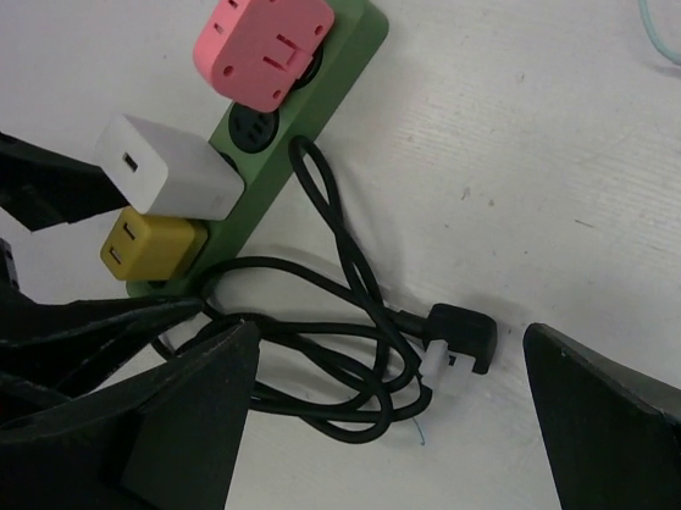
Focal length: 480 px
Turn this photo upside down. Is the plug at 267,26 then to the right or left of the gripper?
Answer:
right
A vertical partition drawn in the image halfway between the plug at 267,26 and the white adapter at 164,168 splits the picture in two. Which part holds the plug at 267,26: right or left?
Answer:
right
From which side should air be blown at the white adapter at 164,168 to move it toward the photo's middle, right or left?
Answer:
left
